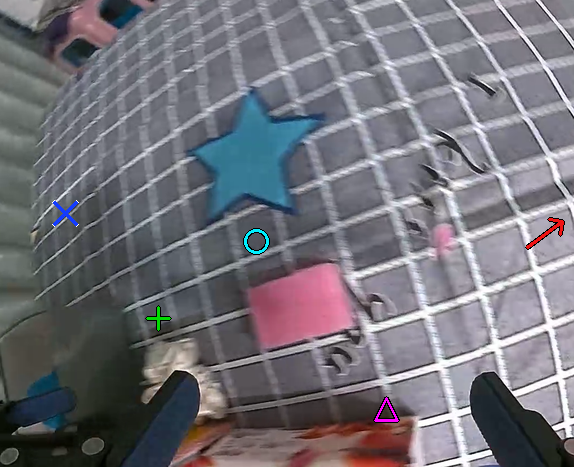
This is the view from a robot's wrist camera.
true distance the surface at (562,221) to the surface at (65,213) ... 55 cm
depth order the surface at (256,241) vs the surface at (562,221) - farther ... the surface at (256,241)
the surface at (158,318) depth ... 30 cm
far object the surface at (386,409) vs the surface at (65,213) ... the surface at (65,213)
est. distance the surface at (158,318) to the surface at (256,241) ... 13 cm
